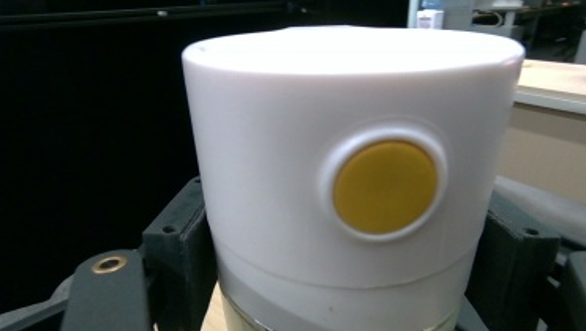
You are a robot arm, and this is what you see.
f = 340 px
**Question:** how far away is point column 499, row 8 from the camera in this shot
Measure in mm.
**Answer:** Close to 4693 millimetres.

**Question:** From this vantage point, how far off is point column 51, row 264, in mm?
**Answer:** 1255 millimetres or so.

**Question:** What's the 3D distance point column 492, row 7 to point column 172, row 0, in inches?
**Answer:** Around 199.3 inches, point to point.

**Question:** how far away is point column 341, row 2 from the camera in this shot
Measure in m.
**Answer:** That's 1.434 metres.

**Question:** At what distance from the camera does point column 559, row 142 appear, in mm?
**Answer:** The camera is 1336 millimetres from point column 559, row 142.

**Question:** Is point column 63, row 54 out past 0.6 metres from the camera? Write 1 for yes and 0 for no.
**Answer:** 1

